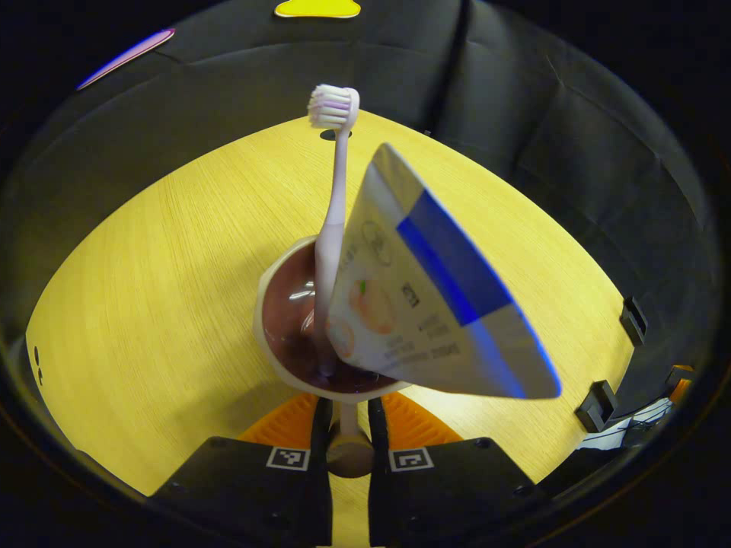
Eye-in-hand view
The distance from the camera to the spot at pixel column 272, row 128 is 0.365 m.
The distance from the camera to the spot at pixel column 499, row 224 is 0.275 m.
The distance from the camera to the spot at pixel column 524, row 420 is 0.162 m.
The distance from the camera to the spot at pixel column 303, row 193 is 0.275 m.
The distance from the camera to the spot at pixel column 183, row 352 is 0.170 m.
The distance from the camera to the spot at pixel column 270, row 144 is 0.334 m.
